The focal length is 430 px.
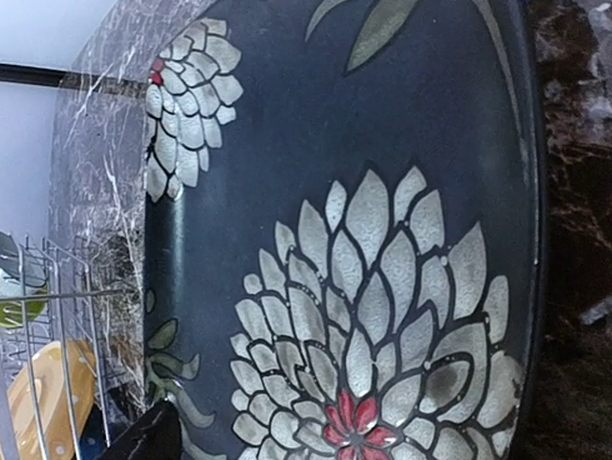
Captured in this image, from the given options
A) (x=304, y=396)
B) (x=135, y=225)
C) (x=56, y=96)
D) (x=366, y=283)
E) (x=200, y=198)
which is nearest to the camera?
(x=366, y=283)

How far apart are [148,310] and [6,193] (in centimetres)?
70.6

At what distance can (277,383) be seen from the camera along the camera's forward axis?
141 mm

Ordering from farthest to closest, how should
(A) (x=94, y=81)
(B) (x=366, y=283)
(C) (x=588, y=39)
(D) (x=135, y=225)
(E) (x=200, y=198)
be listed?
1. (A) (x=94, y=81)
2. (D) (x=135, y=225)
3. (E) (x=200, y=198)
4. (B) (x=366, y=283)
5. (C) (x=588, y=39)

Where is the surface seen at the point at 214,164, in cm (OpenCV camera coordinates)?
(-3.8, -2.7, 17.3)

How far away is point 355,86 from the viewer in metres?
0.112

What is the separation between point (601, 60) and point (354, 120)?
0.065m

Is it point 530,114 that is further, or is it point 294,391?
point 294,391

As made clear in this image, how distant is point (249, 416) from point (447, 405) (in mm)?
90

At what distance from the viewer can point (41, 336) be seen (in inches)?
21.40

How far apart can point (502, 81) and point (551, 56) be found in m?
0.015

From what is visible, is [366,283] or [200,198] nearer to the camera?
[366,283]

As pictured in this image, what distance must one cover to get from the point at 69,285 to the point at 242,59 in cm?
49.6

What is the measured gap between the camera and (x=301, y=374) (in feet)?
0.429

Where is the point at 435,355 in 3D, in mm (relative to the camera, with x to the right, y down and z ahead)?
(30, 29, 93)

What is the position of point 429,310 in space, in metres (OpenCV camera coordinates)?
(0.028, 0.019, 0.095)

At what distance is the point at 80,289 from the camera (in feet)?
1.481

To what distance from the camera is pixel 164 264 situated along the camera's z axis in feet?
0.657

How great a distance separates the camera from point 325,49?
0.119m

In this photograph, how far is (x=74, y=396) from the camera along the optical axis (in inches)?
12.06

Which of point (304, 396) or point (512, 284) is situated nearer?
point (512, 284)

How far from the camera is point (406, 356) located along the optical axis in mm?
99

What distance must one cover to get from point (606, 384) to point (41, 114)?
917mm
